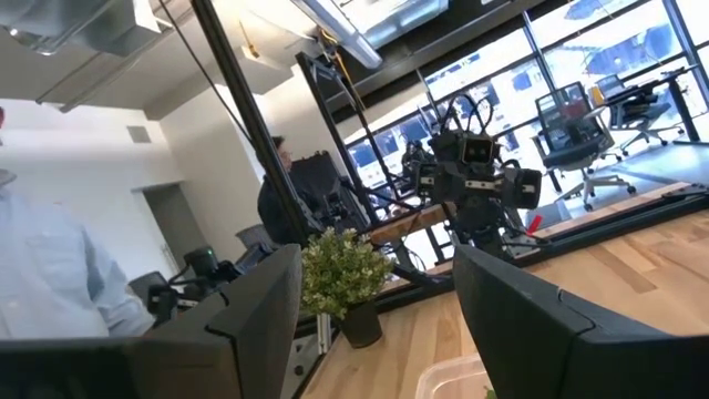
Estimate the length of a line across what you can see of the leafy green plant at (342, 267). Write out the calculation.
True span ≈ 15.2 cm
Edges: (317, 313), (359, 238)
Span in pixels = √((359 - 317)² + (313 - 238)²) = 86 px
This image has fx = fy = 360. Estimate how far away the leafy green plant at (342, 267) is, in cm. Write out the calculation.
Distance = focal length × true span / span in pixels = 360 × 15.2 / 86 = 63.6 cm
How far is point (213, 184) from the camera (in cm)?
411.4
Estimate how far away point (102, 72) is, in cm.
319.4
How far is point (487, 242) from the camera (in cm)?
69.6
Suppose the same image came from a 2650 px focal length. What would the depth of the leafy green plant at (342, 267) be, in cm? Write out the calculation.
Distance = focal length × true span / span in pixels = 2650 × 15.2 / 86 = 468.4 cm
